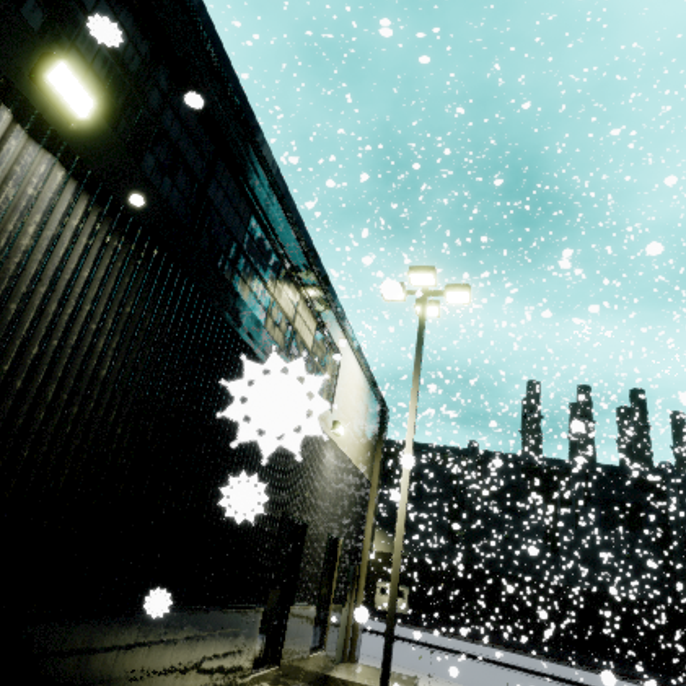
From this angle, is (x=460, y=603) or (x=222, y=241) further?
(x=460, y=603)

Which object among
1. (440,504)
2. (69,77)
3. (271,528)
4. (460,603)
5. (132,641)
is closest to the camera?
(69,77)

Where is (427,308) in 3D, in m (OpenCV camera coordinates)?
(2.45, -1.04, 15.24)

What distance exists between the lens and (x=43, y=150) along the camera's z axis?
395 cm

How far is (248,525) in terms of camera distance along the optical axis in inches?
325

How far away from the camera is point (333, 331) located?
39.8 ft

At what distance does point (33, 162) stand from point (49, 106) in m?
0.50

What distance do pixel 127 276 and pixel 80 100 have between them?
1.65 meters

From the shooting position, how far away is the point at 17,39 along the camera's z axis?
3.64 metres

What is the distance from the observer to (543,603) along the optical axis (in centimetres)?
4787

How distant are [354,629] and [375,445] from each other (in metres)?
5.37

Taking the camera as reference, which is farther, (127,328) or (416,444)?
(416,444)

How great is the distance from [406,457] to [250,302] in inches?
175

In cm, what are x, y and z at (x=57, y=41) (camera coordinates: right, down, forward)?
(-240, -254, 416)

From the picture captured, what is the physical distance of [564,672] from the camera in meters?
27.5

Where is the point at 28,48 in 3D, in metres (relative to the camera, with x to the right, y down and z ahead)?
(-2.38, -2.24, 3.73)

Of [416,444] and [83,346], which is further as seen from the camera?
[416,444]

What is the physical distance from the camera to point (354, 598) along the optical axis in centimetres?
1602

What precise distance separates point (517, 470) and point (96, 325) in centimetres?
5327

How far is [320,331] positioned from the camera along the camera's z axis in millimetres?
11654

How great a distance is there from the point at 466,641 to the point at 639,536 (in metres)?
22.2

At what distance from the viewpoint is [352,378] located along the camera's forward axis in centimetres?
1423

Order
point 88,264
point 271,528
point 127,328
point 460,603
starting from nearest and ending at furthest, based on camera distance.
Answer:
1. point 88,264
2. point 127,328
3. point 271,528
4. point 460,603
